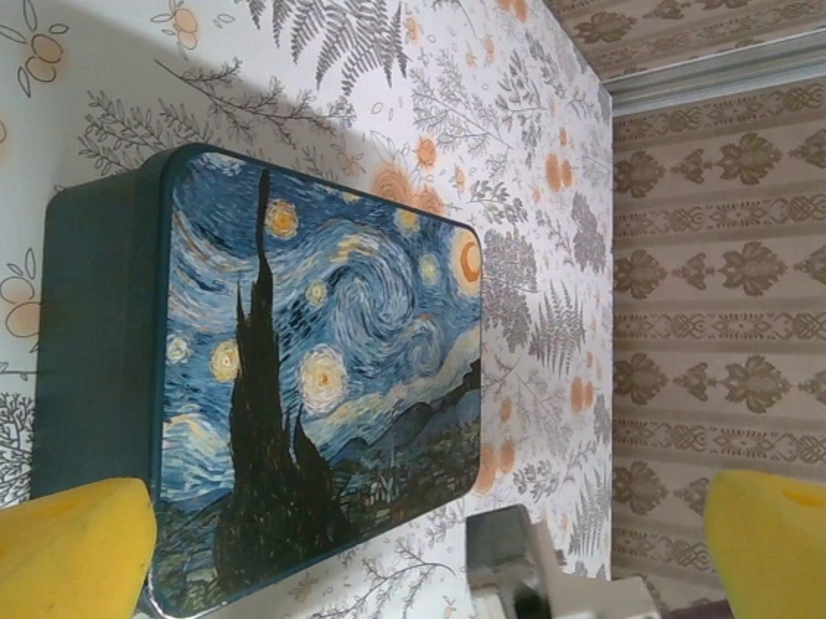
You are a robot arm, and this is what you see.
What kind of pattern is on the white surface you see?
It has a botanical pattern of grey leaves, ferns and sprigs with orange flowers or fruit.

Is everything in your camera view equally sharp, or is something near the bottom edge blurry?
No, the small grey and white object near the bottom edge looks blurry.

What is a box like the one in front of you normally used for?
It is normally used for storing or holding things.

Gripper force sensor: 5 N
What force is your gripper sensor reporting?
5 N

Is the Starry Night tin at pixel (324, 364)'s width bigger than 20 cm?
no

